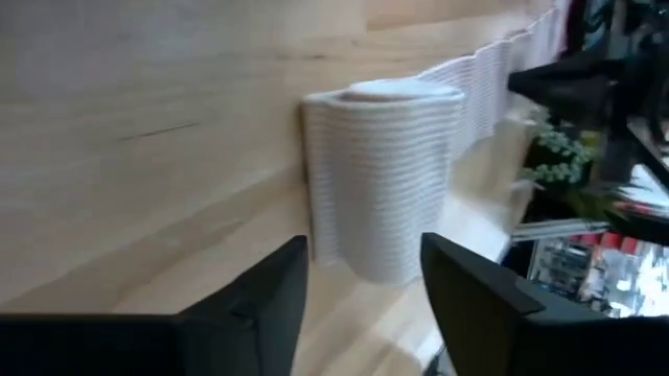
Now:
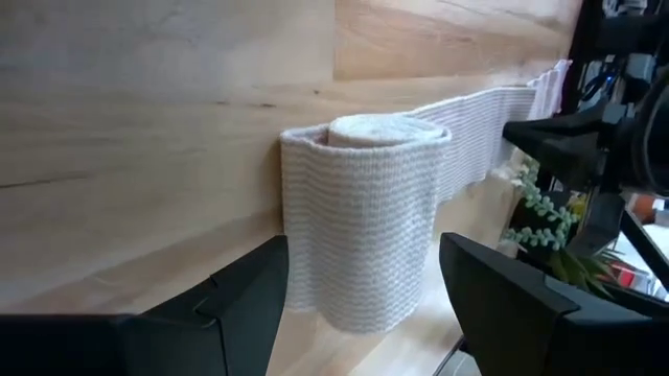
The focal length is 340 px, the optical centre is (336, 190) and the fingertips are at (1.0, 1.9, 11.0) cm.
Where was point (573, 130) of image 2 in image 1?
[578, 73]
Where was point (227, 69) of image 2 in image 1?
[280, 26]
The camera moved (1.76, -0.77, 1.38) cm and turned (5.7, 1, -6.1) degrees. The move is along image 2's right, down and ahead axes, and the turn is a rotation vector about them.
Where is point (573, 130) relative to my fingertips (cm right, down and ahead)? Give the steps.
Same point in image 1: (578, 73)
Lens distortion: small
With the camera's turn undone = (578, 73) rotated by (-5.7, -1, 6.1) degrees = (572, 136)
Parallax in y = 136 - 130 = 6 px, too small to triangulate
Depth ≈ 28.5 cm
Right of the camera ≈ 20.1 cm
Down from the camera ≈ -5.2 cm
From the fingertips = (right, down, depth) - fingertips = (20.1, -5.2, 28.5) - (1.0, 1.9, 11.0) = (19.1, -7.1, 17.5) cm
Between the fingers? no
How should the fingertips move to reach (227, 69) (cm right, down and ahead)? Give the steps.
Same point in image 1: (280, 26)
Lens distortion: small
With the camera's turn undone = (280, 26) rotated by (-5.7, -1, 6.1) degrees = (292, 60)
Parallax in x = 292 - 227 = 65 px
Pixels from centre = 292 - 336 = -44 px
Depth = (focal length × move right - pixels from centre × move ahead) / parallax = (340 × 1.76 - (-44) × 1.38) / 65 = (598.4 - (-60.72)) / 65 = 659.12 / 65 = 10.1 cm
Right of the camera = (x - centre x) × depth / focal length = (227 - 336) × 10.1 / 340 = -3.2 cm
Down from the camera = (y - centre y) × depth / focal length = (69 - 190) × 10.1 / 340 = -3.6 cm
From the fingertips = (right, down, depth) - fingertips = (-3.2, -3.6, 10.1) - (1.0, 1.9, 11.0) = (-4.2, -5.5, -0.9) cm
Between the fingers? no
